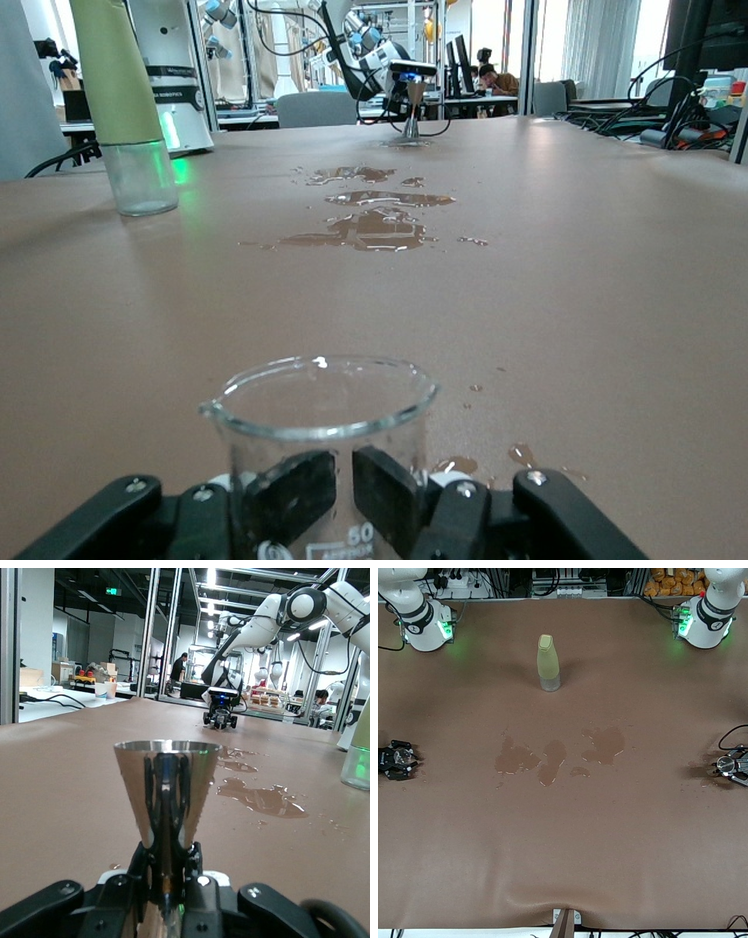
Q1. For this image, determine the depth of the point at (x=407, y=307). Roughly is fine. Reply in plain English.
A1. The estimated depth of the point at (x=407, y=307) from the camera is 292 mm.

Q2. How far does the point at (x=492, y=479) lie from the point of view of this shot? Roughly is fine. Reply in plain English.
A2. The point at (x=492, y=479) appears at a camera distance of 163 mm.

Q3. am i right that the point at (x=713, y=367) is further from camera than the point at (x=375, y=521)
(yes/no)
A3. yes

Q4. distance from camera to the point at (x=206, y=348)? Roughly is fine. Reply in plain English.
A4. The photo places the point at (x=206, y=348) at a depth of 256 mm.

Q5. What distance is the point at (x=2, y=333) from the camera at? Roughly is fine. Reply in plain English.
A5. The camera depth at the point at (x=2, y=333) is 283 mm.

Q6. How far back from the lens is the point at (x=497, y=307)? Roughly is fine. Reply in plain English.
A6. The camera depth at the point at (x=497, y=307) is 286 mm.

